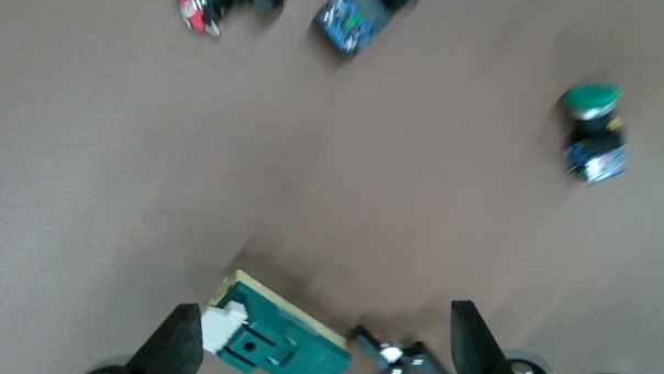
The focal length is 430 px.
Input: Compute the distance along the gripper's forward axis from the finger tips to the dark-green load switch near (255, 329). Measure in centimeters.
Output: 12.7 cm
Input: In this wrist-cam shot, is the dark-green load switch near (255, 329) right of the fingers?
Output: no
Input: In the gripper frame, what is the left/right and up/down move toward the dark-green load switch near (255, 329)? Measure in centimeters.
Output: 5.8 cm to the left, 7.9 cm down
